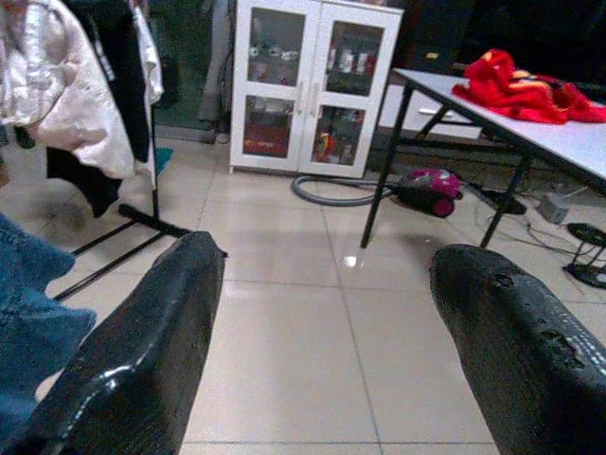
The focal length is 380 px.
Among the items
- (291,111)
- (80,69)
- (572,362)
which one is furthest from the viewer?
(291,111)

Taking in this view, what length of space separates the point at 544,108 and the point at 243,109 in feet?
3.957

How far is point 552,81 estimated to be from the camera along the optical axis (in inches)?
35.99

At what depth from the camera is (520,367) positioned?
2.53 inches

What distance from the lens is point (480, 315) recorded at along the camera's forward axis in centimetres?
7.7

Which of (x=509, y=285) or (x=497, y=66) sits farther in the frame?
(x=497, y=66)

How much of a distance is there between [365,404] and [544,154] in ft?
2.265

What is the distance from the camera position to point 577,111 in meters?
0.923

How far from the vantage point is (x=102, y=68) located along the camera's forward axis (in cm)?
89.2

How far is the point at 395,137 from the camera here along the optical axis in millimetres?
1288

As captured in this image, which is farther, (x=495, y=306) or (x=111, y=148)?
(x=111, y=148)

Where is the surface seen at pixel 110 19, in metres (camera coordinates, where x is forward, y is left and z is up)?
(0.883, 0.438, 0.465)

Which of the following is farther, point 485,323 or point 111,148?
point 111,148

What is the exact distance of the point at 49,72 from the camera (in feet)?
2.905

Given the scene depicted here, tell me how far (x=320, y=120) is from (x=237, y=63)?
440 mm

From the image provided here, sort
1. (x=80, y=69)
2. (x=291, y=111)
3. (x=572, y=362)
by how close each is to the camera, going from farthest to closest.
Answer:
(x=291, y=111)
(x=80, y=69)
(x=572, y=362)

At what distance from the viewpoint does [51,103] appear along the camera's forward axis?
914mm

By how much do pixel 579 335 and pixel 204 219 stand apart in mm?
1553

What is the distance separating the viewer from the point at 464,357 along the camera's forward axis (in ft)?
0.293

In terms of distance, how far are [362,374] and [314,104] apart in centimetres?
117.9

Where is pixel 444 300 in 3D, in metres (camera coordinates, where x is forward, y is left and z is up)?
(0.096, -0.036, -0.019)

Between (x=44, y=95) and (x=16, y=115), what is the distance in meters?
0.085

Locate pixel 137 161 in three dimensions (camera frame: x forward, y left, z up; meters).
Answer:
(1.011, 0.431, 0.160)
